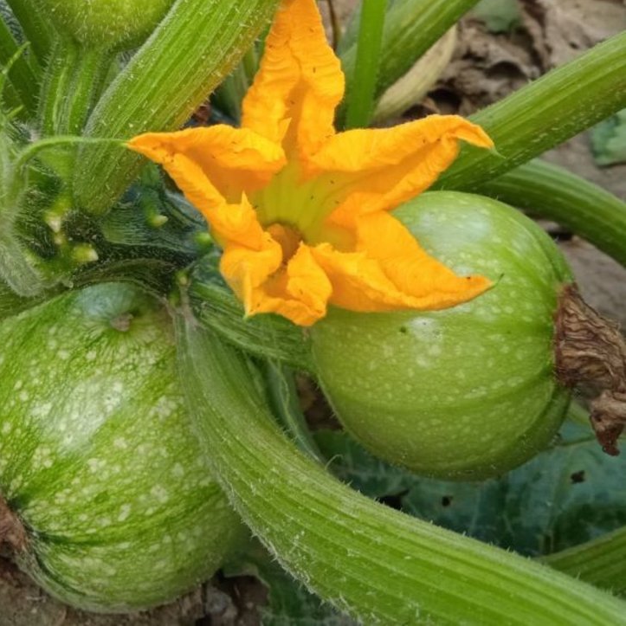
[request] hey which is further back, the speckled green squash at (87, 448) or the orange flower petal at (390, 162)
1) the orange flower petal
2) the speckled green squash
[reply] 2
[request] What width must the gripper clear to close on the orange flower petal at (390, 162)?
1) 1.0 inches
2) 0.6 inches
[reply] 1
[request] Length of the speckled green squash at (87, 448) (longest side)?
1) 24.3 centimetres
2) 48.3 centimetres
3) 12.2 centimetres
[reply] 3
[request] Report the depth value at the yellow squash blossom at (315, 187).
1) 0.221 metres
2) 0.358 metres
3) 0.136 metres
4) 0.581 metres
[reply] 4
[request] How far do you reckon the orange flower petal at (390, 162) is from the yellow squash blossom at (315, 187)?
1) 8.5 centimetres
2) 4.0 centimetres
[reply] 2
